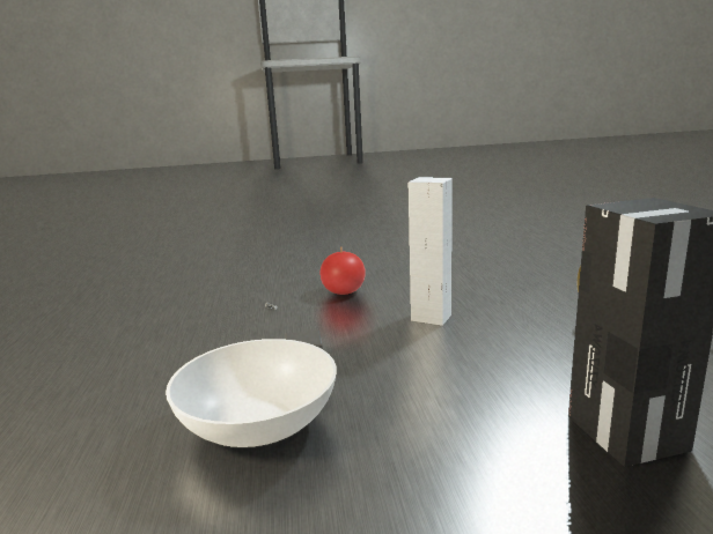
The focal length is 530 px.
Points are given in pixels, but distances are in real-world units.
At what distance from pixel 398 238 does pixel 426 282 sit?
0.46m

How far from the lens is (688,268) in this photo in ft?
1.27

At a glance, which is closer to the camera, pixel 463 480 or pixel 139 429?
pixel 463 480

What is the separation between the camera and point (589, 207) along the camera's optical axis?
434 mm

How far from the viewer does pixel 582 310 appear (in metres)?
0.46

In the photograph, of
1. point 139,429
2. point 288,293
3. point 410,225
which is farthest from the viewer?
point 288,293

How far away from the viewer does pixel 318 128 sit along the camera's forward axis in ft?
9.30

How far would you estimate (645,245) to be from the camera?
14.99 inches

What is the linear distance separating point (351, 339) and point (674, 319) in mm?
379

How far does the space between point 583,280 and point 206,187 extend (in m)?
1.74

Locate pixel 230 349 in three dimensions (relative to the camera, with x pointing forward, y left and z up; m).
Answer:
(0.565, 0.134, -0.088)

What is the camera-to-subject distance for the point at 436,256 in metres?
0.68

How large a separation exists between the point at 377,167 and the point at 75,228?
1.27m

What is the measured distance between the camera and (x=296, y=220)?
1.38m

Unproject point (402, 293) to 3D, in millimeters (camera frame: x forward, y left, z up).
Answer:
(834, -71, -41)

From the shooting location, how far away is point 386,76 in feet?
9.20

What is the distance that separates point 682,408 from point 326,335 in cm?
40.4

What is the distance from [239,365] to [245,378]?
1.6 cm

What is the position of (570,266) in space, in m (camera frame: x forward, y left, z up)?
(0.916, -0.366, 0.001)

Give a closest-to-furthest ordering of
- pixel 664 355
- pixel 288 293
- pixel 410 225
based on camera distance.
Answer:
pixel 664 355 → pixel 410 225 → pixel 288 293

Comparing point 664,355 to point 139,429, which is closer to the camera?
point 664,355

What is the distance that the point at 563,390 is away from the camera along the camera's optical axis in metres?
0.55

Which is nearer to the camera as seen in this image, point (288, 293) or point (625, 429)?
point (625, 429)
